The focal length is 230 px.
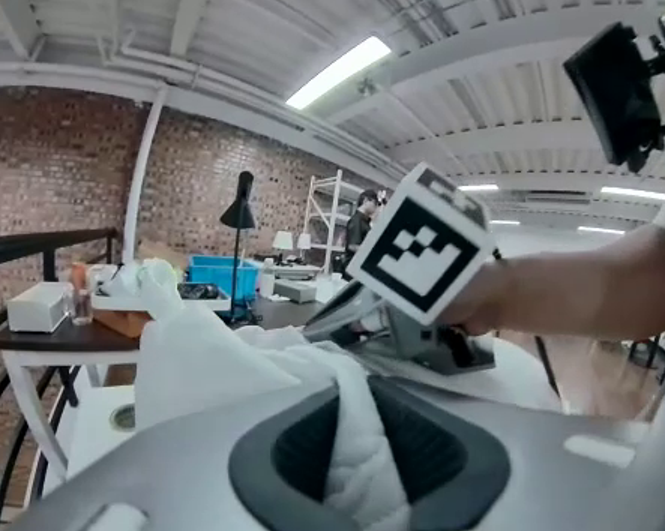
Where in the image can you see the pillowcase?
(228, 351)

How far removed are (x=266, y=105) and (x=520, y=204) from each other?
5370 millimetres

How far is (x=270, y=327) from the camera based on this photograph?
29.58 inches

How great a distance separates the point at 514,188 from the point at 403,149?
2313mm

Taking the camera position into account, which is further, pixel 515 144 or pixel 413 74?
pixel 515 144

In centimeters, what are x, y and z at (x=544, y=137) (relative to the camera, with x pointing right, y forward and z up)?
(262.1, 193.2, 164.7)

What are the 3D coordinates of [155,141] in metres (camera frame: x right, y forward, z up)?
(-1.954, 1.994, 1.336)

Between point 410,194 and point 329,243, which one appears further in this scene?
point 329,243

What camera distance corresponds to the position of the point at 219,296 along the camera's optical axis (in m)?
0.694

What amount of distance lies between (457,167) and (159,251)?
15.772 feet

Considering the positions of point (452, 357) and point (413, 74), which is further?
point (413, 74)

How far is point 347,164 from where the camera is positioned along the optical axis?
3589 mm

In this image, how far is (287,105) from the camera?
234.0 cm

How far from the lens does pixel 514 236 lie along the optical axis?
4.698m

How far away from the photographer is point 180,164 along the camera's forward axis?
2211mm

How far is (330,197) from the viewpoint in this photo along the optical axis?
3.466 metres

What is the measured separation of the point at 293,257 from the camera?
2.959m

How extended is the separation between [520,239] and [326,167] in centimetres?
500.1
